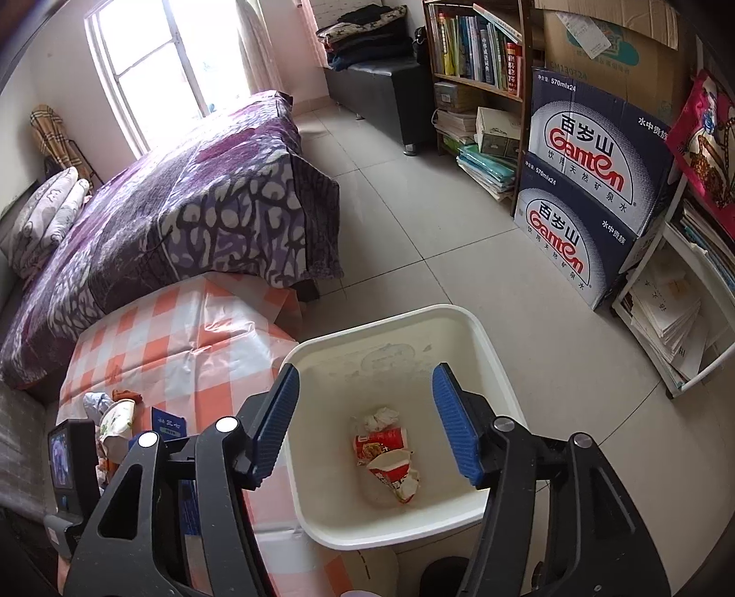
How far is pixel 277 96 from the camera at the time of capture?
1.065 metres

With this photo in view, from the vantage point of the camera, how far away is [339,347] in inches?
12.39

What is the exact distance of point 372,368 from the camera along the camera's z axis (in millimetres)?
367

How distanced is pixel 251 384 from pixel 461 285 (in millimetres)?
518

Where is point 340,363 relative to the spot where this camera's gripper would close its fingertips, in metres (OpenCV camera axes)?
(-0.034, 0.041, 0.212)

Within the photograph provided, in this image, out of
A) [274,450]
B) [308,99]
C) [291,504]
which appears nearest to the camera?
[274,450]

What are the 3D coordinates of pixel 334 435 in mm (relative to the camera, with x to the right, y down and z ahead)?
(-49, 198, 379)

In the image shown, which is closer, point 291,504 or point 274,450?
point 274,450

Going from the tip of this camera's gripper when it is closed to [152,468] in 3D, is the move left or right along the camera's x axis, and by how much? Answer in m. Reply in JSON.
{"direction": "left", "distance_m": 0.058}

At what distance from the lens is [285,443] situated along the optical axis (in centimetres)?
24.1

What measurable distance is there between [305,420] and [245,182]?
1.283 feet

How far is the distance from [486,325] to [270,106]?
1035 millimetres

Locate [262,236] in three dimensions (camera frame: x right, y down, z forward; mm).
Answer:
(-174, -105, 436)

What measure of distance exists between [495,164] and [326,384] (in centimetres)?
73.6

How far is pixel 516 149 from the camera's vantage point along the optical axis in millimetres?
636

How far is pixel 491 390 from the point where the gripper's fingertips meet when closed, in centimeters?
19.6

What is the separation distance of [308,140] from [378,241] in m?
1.070

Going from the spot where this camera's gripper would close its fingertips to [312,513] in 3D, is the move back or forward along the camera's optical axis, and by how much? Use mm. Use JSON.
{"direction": "forward", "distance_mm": 76}

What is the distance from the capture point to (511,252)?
2.231 feet

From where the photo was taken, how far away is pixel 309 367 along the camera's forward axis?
1.059 ft

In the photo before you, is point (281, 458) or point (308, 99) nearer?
point (281, 458)

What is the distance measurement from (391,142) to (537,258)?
905mm

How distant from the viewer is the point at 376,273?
712 millimetres

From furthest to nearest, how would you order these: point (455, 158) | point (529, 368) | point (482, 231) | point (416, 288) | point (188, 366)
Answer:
point (455, 158), point (482, 231), point (416, 288), point (529, 368), point (188, 366)

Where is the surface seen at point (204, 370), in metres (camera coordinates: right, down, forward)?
(-0.207, 0.090, 0.309)

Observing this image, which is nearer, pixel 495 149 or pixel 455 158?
pixel 495 149

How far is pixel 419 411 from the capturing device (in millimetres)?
464
